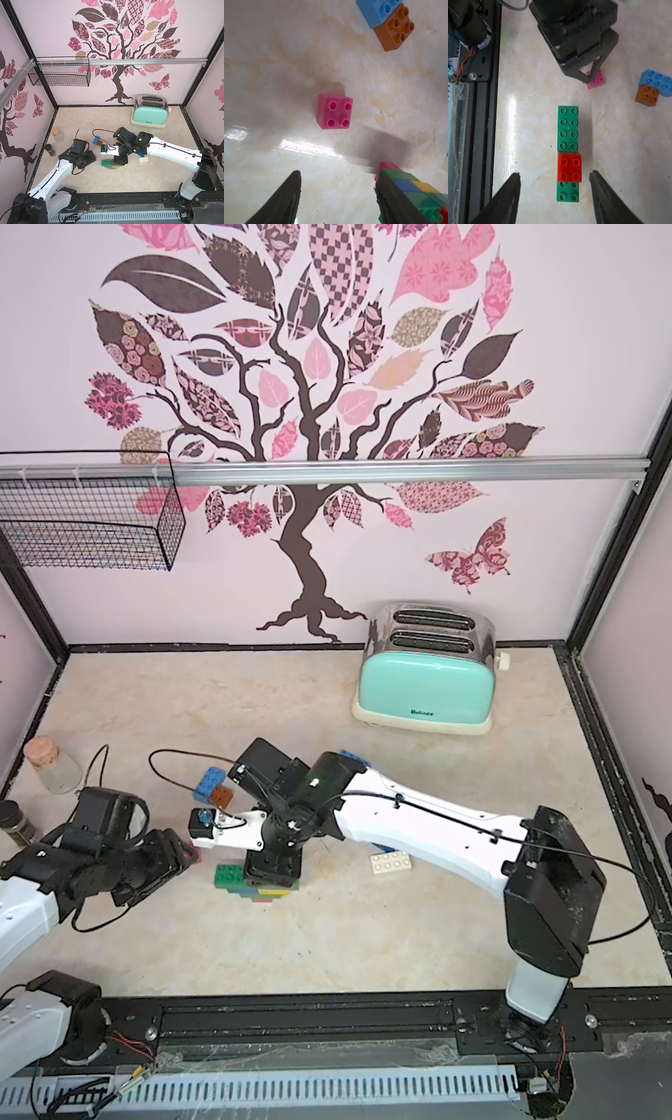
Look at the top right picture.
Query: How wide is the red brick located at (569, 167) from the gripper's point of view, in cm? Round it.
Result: 3
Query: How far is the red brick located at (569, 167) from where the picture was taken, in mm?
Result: 162
